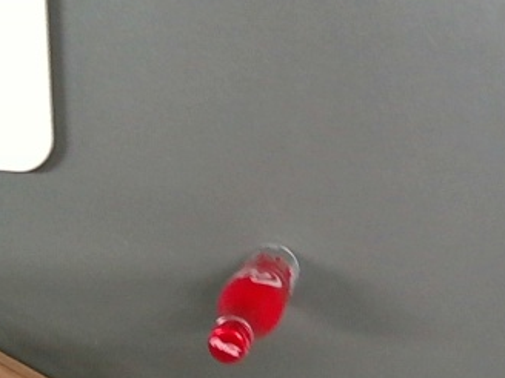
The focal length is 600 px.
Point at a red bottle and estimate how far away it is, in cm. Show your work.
Location: (254, 298)
Edge pixels: (224, 290), (279, 318)
Apparent span = sqrt((279 - 224)^2 + (318 - 290)^2) = 62 px
True span: about 4.9 cm
Distance from the camera = focal length * true span / apparent span = 600 * 4.9 / 62 = 47.4 cm
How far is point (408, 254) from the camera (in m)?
0.583
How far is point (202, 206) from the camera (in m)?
0.577
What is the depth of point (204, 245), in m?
0.587
